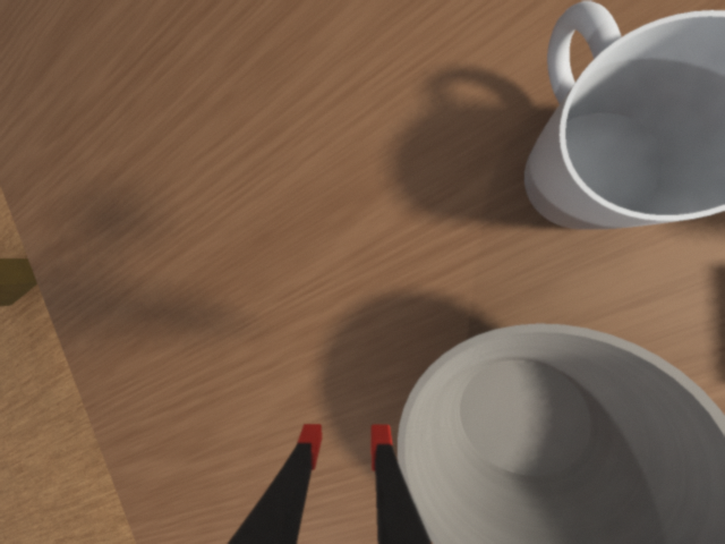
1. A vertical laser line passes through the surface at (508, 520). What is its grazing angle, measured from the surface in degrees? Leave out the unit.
32
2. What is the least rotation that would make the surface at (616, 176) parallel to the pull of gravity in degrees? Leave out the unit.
90
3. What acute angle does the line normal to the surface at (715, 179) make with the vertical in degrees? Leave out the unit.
88
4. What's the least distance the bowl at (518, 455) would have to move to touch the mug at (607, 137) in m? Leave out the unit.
0.050
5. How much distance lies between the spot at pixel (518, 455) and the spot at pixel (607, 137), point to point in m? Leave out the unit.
0.210
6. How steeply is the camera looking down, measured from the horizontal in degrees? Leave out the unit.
73
